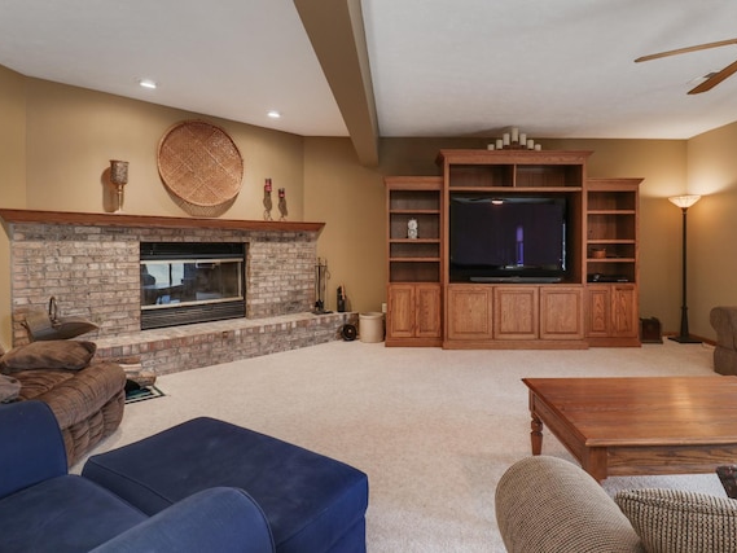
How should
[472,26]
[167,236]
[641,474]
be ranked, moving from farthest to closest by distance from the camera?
[167,236], [472,26], [641,474]

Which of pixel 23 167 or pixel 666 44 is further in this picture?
pixel 23 167

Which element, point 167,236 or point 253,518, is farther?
point 167,236

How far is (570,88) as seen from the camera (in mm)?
3832

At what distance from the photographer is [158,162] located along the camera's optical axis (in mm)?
4293

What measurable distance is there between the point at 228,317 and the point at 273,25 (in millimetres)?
3260

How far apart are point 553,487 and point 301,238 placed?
15.9ft

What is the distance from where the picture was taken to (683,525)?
24.3 inches

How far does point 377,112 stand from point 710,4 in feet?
9.18

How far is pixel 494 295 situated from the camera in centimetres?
499

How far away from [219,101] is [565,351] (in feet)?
15.0

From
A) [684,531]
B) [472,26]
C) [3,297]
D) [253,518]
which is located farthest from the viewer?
[3,297]

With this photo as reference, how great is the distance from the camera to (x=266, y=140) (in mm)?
5132

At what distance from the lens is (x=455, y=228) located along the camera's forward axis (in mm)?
5191

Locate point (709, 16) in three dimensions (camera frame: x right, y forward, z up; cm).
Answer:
(216, 264, 165)

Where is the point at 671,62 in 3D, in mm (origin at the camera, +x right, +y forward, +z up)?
(2400, 3299, 1691)

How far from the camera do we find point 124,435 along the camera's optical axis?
2687 mm

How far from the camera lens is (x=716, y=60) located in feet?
10.8

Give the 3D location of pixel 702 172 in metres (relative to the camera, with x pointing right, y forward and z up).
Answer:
(4.18, 5.21, 1.30)

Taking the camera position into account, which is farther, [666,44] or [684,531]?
[666,44]

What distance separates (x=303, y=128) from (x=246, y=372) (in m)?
2.95

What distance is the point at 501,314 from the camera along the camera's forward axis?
16.3 ft

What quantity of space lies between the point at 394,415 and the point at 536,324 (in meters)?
2.70
